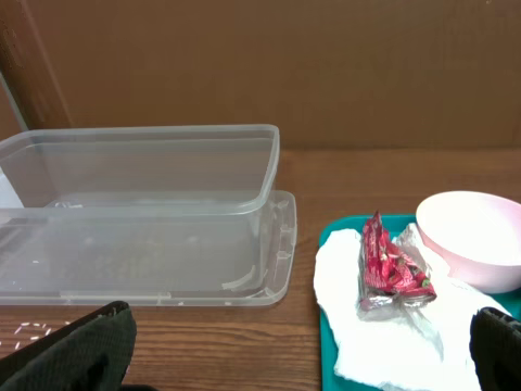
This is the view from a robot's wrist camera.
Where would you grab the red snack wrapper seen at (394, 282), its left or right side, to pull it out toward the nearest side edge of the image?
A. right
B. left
A

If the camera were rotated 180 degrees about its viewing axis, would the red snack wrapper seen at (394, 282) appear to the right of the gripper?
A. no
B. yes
A

